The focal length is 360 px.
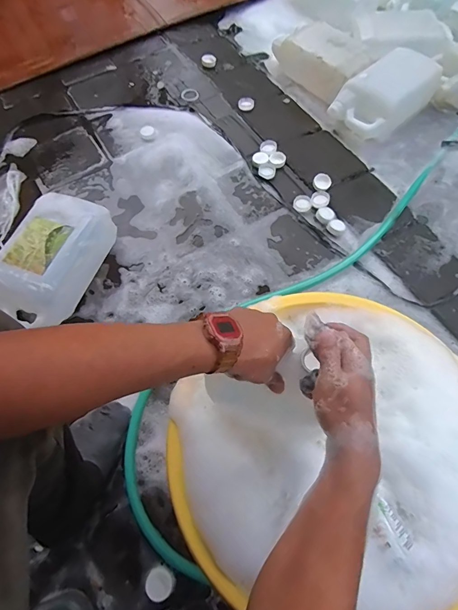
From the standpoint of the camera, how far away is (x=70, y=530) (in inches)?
25.54

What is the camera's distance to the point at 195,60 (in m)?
1.255

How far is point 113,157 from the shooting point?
3.485ft

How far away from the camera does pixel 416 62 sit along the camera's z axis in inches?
41.89

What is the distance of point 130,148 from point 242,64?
0.548m

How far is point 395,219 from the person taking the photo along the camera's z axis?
35.55 inches

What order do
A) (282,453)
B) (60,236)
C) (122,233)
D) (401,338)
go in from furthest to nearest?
(122,233) > (60,236) > (401,338) > (282,453)

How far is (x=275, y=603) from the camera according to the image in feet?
1.055

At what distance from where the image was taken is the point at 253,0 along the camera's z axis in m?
1.429

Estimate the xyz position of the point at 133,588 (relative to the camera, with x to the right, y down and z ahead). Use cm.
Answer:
(-16.1, 47.7, 60.6)

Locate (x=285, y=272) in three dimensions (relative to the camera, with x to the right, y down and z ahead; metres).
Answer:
(0.135, -0.077, 0.860)

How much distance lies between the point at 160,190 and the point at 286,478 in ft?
2.608

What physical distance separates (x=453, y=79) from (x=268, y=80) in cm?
56.4

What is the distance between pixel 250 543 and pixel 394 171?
3.216 feet

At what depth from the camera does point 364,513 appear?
1.096 feet

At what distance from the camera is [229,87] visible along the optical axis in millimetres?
1192

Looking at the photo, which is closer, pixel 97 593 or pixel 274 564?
pixel 274 564

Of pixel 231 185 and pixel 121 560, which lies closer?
pixel 121 560

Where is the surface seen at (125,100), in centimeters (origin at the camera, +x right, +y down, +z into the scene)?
(-34.7, -68.8, 121.0)

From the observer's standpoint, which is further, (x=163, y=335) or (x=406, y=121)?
(x=406, y=121)

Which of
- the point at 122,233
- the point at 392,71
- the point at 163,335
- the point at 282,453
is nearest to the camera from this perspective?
the point at 163,335

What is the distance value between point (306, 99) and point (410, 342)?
970 mm

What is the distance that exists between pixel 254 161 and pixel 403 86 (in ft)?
1.525
